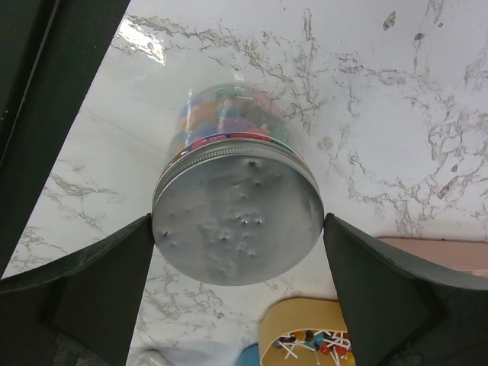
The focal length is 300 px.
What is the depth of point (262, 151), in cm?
12.6
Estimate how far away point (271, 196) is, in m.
0.13
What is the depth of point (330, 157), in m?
0.25
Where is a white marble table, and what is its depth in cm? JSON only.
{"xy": [381, 99], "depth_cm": 22.4}
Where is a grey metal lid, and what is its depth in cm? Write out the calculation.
Location: (244, 183)
Edge pixels: (152, 217), (321, 201)
Apparent span = √((321 - 152)² + (217 - 201)²) = 170 px
Actual span ≈ 7.8 cm
Depth = focal length · actual span / apparent span = 300 · 7.8 / 170 = 13.8 cm
